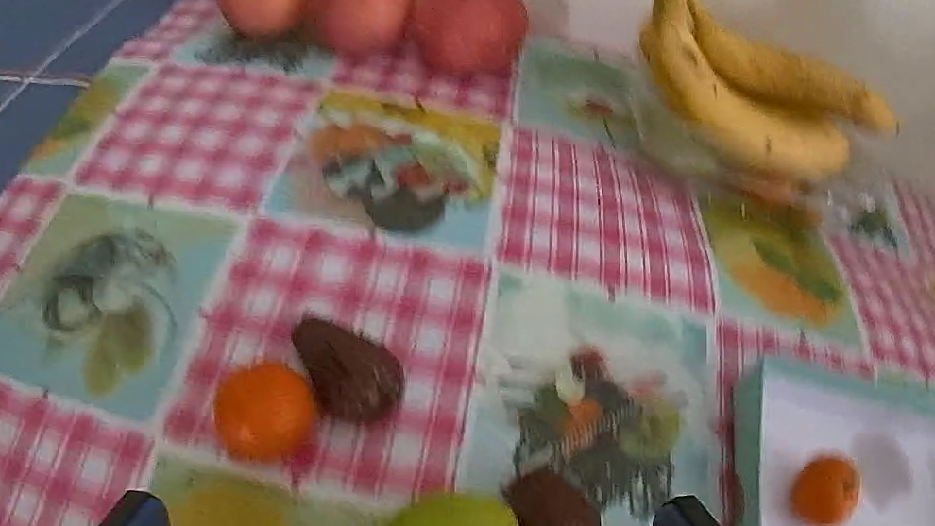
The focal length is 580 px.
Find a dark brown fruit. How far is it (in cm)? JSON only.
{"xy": [356, 379], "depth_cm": 21.6}
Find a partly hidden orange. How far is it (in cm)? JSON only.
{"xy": [262, 409], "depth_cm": 20.5}
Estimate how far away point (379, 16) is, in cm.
34.8
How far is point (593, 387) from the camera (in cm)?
25.3
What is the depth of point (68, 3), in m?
0.425
